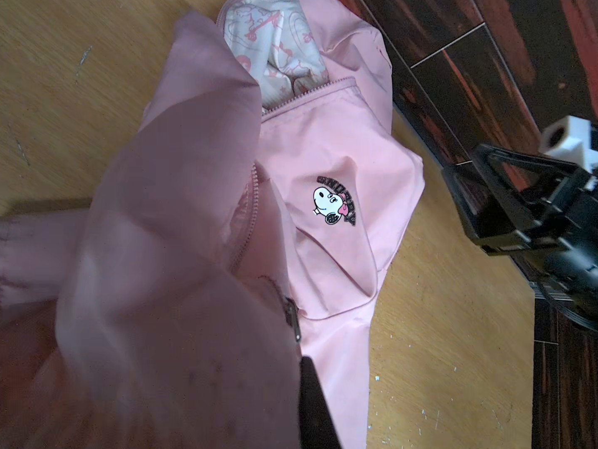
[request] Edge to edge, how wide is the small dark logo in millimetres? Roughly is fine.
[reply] 41 millimetres.
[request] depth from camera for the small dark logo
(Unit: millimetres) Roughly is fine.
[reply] 288 millimetres.
